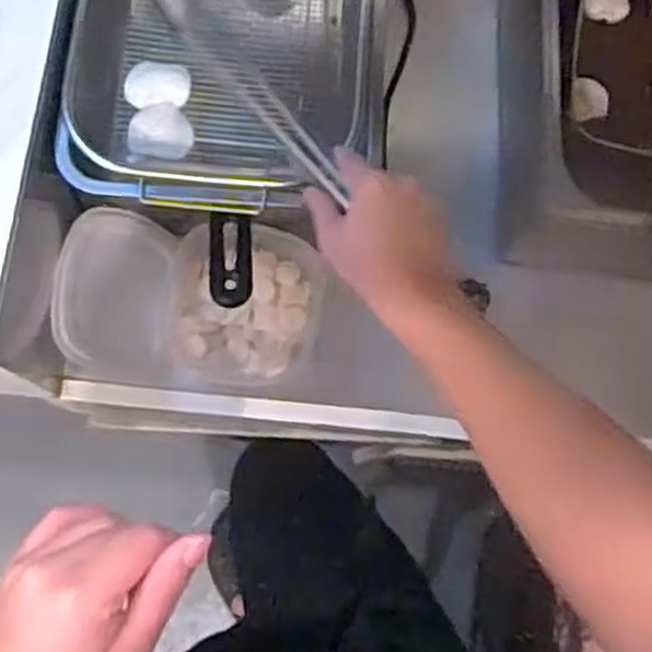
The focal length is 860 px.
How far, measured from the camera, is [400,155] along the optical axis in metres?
0.958

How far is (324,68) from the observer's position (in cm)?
75.3

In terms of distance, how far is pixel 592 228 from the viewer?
94.7cm

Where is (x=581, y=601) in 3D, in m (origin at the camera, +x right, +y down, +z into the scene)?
(0.127, 0.134, 0.473)

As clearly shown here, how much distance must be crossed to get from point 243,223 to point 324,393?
238mm

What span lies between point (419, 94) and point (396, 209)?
45.4 centimetres

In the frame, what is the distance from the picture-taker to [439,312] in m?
0.540

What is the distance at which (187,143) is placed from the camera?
71.1 cm

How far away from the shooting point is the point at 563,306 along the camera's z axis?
986mm

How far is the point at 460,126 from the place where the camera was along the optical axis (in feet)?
3.133

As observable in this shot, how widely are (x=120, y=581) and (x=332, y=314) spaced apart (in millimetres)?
486

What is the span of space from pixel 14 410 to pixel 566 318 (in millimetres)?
795

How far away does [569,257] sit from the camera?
0.962 m

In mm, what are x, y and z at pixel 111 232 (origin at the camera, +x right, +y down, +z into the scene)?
(-203, -89, 798)

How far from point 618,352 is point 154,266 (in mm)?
513

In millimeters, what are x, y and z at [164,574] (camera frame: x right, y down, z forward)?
(-75, 112, 419)

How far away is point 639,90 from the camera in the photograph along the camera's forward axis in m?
0.874
